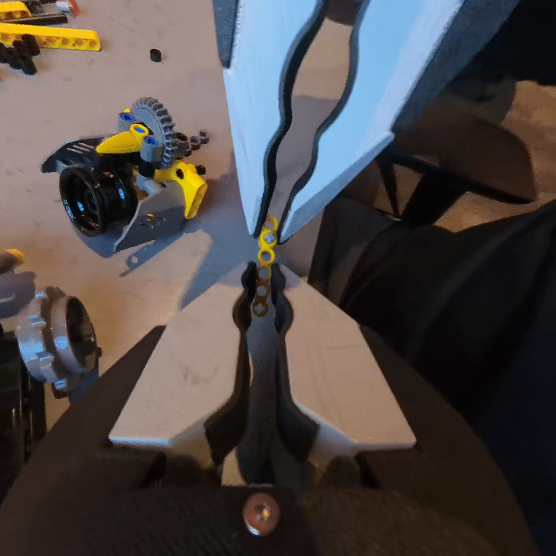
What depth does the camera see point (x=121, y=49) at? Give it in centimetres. 21.8 centimetres
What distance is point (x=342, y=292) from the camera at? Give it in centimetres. 26.4 centimetres
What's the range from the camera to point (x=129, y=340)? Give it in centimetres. 14.0 centimetres
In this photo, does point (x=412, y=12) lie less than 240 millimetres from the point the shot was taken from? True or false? True
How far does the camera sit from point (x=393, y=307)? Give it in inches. 8.0 inches
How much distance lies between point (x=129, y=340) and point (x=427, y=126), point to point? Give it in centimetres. 33.8 centimetres
